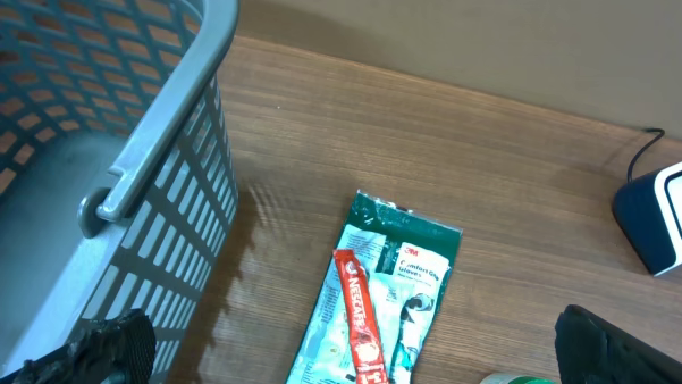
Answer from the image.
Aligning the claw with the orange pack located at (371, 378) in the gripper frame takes 0.3 inches to the right and 9.2 inches down.
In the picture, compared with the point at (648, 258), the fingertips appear lower.
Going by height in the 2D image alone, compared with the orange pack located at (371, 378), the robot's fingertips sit higher.
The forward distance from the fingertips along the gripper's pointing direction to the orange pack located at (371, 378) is 6.5 inches.
